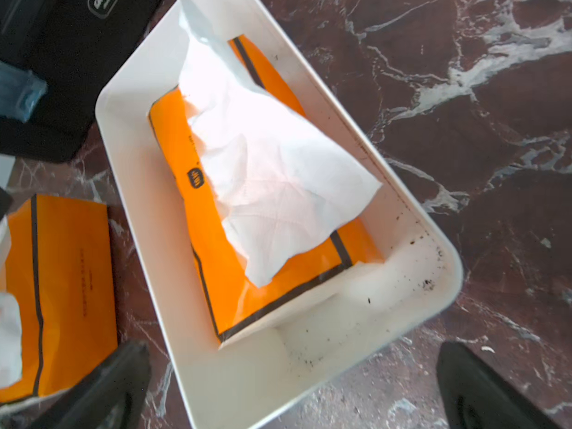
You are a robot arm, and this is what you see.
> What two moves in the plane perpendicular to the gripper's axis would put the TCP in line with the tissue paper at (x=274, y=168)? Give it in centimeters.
Left 0.8 cm / up 2.8 cm.
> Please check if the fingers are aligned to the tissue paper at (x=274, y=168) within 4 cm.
Yes.
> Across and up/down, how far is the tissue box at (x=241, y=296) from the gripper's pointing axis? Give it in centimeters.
Left 2.4 cm / down 2.6 cm.
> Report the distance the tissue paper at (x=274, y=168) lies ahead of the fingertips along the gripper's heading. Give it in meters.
About 0.070 m.
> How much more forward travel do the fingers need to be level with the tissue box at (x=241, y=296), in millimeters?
About 49 mm.
